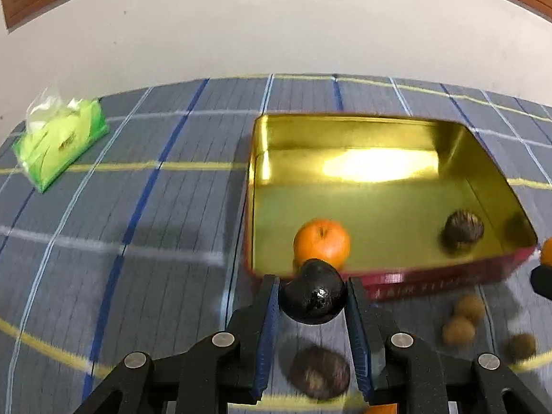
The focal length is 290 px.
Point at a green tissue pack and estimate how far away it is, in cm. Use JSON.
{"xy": [64, 125], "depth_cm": 26.4}
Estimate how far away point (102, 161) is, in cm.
29.8
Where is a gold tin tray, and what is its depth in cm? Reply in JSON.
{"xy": [390, 179], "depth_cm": 30.0}
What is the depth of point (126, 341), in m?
0.17
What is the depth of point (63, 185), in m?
0.27
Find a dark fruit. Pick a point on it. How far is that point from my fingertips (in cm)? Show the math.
Where the fingertips would meet: pixel (310, 284), depth: about 13.1 cm
Dark fruit: pixel (315, 294), depth: about 10.8 cm
Ahead = object depth - fingertip depth = 10.8 - 13.1 = -2.3 cm
Right of the fingertips: about 0.2 cm
Down from the fingertips: about -0.2 cm
Total distance = sqrt(ahead^2 + right^2 + down^2) = sqrt((-2.3)^2 + 0.2^2 + (-0.2)^2) = 2.3 cm
